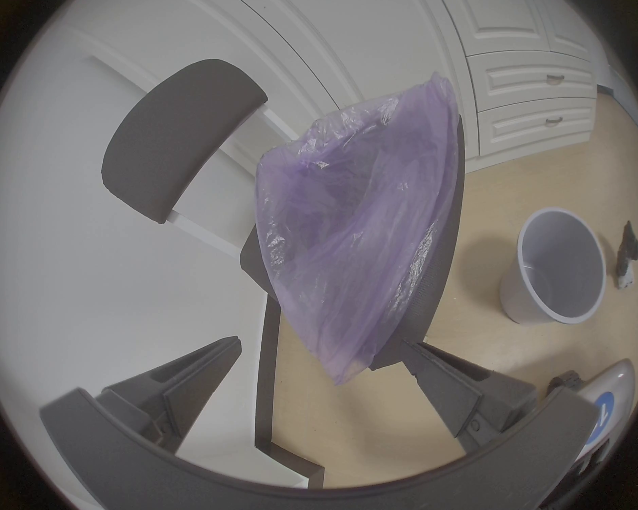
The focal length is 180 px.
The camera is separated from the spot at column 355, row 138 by 24.5 centimetres.
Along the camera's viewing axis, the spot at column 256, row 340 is 68.5 centimetres out.
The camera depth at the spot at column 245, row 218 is 81.2 centimetres.
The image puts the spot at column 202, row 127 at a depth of 26.3 centimetres.
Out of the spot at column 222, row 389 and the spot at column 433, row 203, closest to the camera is the spot at column 433, row 203.
